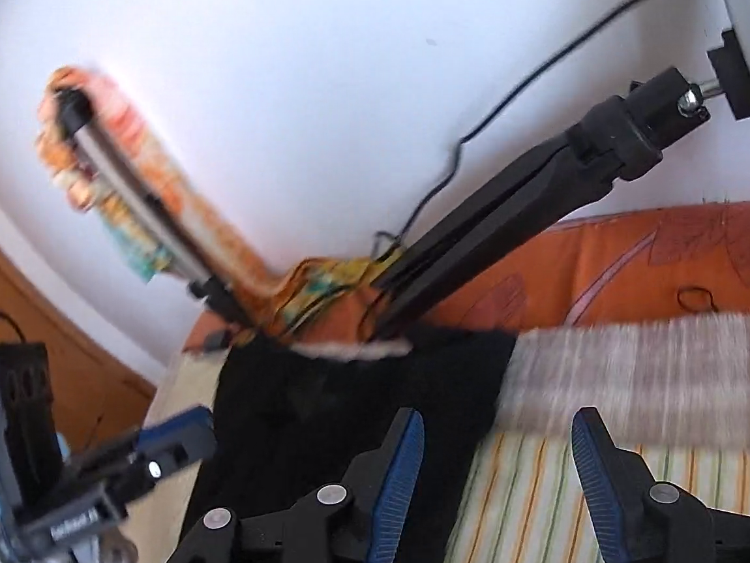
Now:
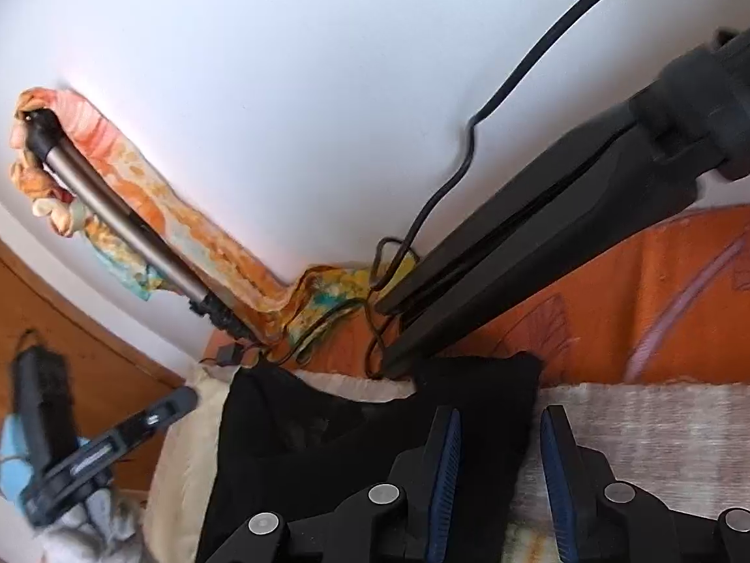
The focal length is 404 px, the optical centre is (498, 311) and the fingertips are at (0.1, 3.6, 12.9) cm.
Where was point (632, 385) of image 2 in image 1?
[569, 327]
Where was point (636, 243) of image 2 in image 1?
[576, 236]
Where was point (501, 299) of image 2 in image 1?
[475, 262]
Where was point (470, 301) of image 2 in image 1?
[447, 270]
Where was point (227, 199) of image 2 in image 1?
[240, 192]
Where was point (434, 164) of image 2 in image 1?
[427, 172]
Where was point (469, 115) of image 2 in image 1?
[459, 136]
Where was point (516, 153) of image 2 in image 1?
[491, 166]
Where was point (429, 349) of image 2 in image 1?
[416, 311]
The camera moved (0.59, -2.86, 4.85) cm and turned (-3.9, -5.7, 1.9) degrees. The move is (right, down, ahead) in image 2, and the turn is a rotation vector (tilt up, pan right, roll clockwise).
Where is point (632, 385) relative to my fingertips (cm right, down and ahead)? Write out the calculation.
In image 1: (569, 327)
Lens distortion: small
Corrected for the turn = (569, 327) rotated by (3.9, 5.7, -1.9) degrees = (611, 296)
Parallax in y = 296 - 385 = -89 px
Pixels from centre = 296 - 311 = -15 px
Depth = (focal length · move down - pixels from centre · move ahead) / parallax = (404 · (-2.86) - (-15) · 4.85) / (-89) = (-1155.44 - (-72.75)) / (-89) = -1082.69 / (-89) = 12.2 cm
Right of the camera ≈ 4.3 cm
Down from the camera ≈ 2.4 cm
From the fingertips = (right, down, depth) - fingertips = (4.3, 2.4, 12.2) - (0.1, 3.6, 12.9) = (4.2, -1.2, -0.7) cm
Between the fingers? maybe
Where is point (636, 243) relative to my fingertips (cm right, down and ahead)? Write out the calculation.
In image 1: (576, 236)
Lens distortion: small
Corrected for the turn = (576, 236) rotated by (3.9, 5.7, -1.9) degrees = (617, 202)
Parallax in y = 202 - 243 = -41 px
Pixels from centre = 202 - 311 = -109 px
Depth = (focal length · move down - pixels from centre · move ahead) / parallax = (404 · (-2.86) - (-109) · 4.85) / (-41) = (-1155.44 - (-528.65)) / (-41) = -626.79 / (-41) = 15.3 cm
Right of the camera ≈ 5.5 cm
Down from the camera ≈ -2.7 cm
From the fingertips = (right, down, depth) - fingertips = (5.5, -2.7, 15.3) - (0.1, 3.6, 12.9) = (5.4, -6.3, 2.4) cm
Between the fingers? no
